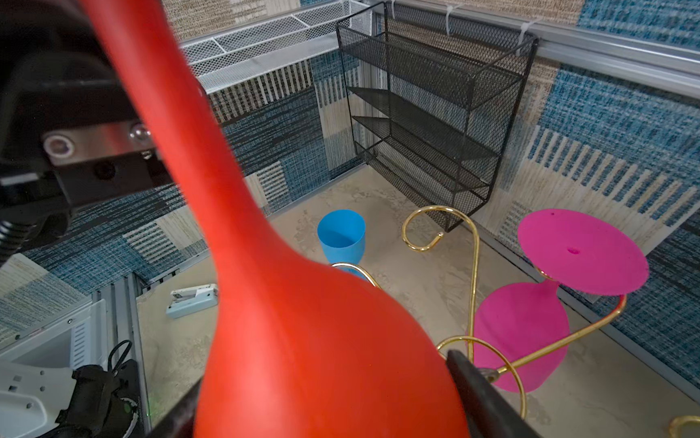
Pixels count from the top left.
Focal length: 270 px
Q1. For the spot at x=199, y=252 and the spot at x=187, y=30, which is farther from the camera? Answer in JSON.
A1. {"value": "spot at x=199, y=252"}

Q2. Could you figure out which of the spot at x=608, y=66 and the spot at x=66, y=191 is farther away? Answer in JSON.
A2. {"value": "spot at x=608, y=66"}

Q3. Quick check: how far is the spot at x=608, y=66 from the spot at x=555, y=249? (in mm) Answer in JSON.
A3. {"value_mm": 262}

